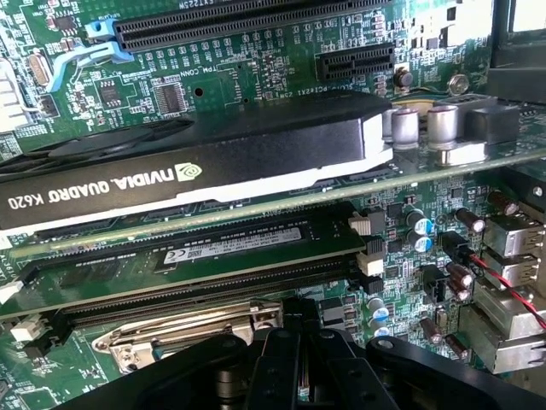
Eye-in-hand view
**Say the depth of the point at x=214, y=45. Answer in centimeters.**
Approximately 11.7cm

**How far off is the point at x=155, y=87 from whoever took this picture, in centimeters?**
Approximately 12.0cm

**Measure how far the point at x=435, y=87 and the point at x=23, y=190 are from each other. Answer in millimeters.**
Approximately 136mm

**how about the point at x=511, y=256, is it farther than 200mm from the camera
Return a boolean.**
False

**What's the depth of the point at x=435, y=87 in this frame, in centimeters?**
Approximately 12.9cm

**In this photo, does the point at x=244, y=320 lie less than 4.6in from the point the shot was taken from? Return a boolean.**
False

